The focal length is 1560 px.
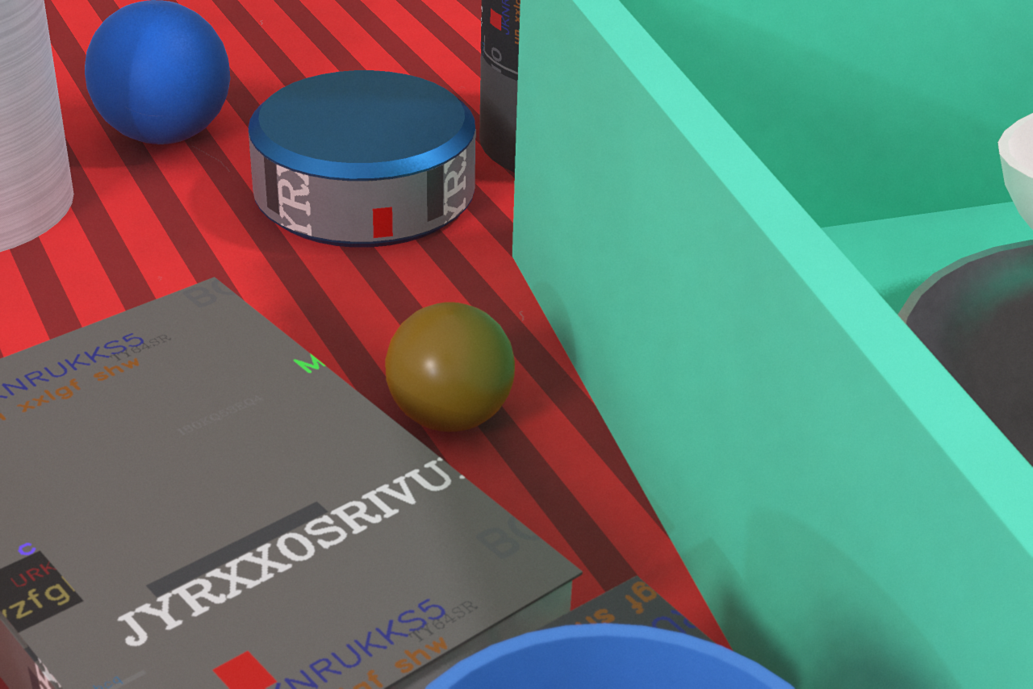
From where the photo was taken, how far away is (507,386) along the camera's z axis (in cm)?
47.2

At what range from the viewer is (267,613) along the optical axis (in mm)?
378

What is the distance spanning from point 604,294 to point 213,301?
0.123 metres

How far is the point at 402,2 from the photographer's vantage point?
0.761 meters

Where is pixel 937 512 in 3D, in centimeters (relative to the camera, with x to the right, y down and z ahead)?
(8.0, 3.2, 29.7)

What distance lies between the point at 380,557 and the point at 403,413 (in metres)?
0.103

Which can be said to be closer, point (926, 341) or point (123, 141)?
point (926, 341)

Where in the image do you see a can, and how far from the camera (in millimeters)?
(362,158), 556 millimeters

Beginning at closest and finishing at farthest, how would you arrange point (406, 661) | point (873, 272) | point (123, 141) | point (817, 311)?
point (817, 311), point (406, 661), point (873, 272), point (123, 141)

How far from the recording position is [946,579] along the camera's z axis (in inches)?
11.72

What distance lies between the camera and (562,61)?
480 millimetres

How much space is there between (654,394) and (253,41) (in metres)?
0.355

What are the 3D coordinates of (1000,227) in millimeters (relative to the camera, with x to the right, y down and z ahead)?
(184, -45, 593)

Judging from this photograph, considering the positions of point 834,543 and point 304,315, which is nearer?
point 834,543

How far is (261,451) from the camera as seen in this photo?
429mm

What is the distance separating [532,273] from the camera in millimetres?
549

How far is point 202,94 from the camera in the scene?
0.609 metres

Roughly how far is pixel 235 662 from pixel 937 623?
16.1cm
